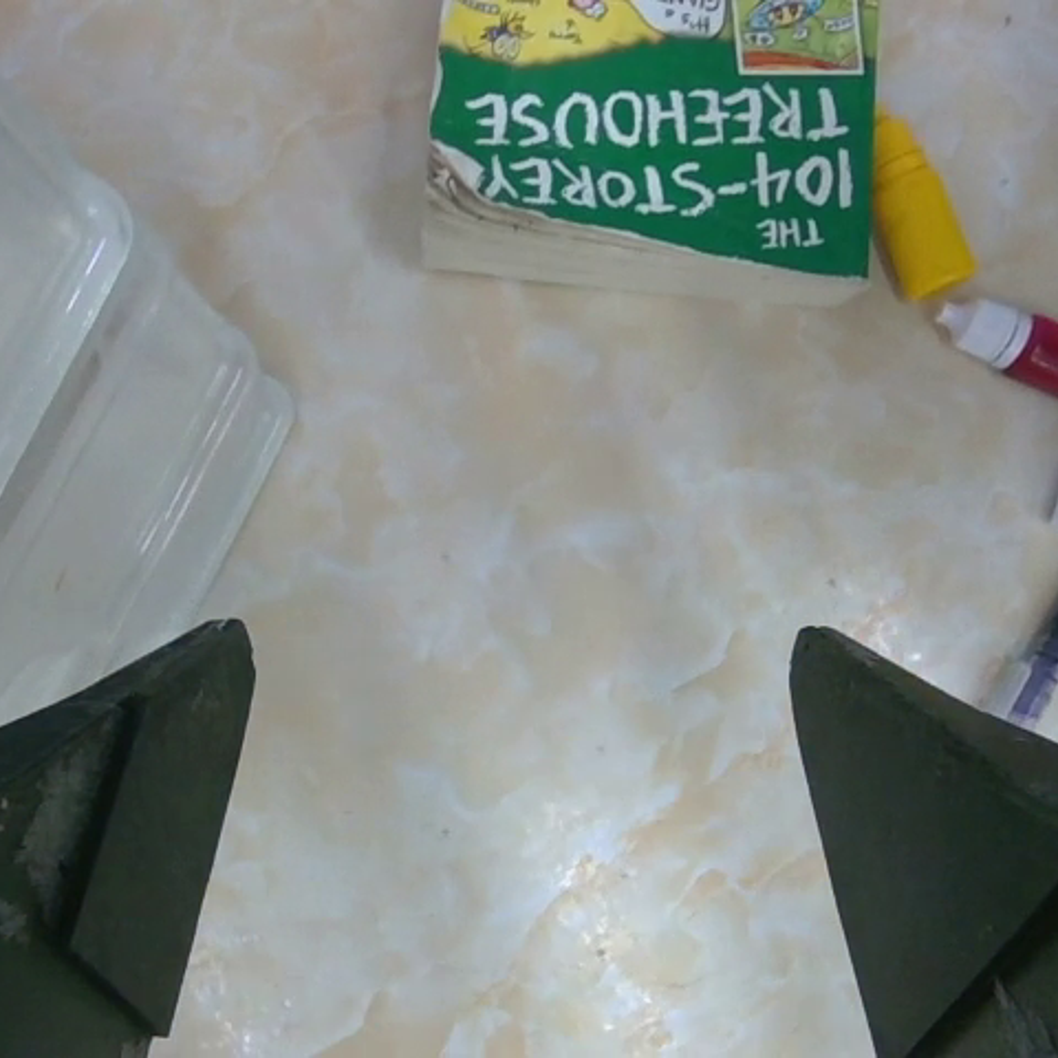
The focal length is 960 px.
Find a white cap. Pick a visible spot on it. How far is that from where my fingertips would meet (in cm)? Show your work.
Where the fingertips would meet: at (513, 653), depth ≈ 14.9 cm
White cap: at (988, 325), depth ≈ 28.0 cm
Ahead = object depth - fingertip depth = 28.0 - 14.9 = 13.1 cm
Right of the fingertips ≈ 14.0 cm
Down from the fingertips ≈ -8.0 cm
Distance = √(ahead² + right² + down²) = √(13.1² + 14.0² + (-8.0)²) = 20.8 cm
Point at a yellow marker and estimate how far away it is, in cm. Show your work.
Location: (929, 252)
Edges: (875, 119), (943, 289)
Apparent size = √((943 - 875)² + (289 - 119)²) = 183 px
Physical size ≈ 5.6 cm
Distance = focal length × physical size / apparent size = 960 × 5.6 / 183 = 29.4 cm
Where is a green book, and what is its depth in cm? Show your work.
Location: (651, 164)
Edges: (431, 138), (872, 153)
Apparent size = √((872 - 431)² + (153 - 138)²) = 441 px
Physical size ≈ 12.9 cm
Distance = focal length × physical size / apparent size = 960 × 12.9 / 441 = 28.1 cm
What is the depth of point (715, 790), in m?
0.281
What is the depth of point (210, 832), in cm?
13.3
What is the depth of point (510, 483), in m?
0.288
